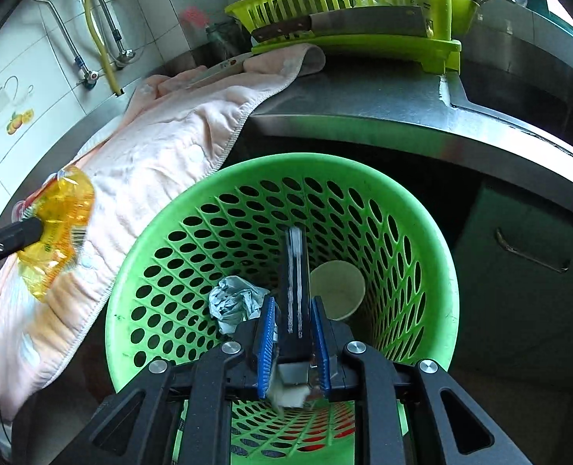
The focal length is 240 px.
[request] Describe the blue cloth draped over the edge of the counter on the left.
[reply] The cloth draped over the counter is not blue but a pale pinkish white.
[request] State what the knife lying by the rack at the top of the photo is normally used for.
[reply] It is normally used for cutting or chopping food.
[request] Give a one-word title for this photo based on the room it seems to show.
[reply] Kitchen
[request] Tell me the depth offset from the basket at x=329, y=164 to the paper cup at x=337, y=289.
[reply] 0.053 meters
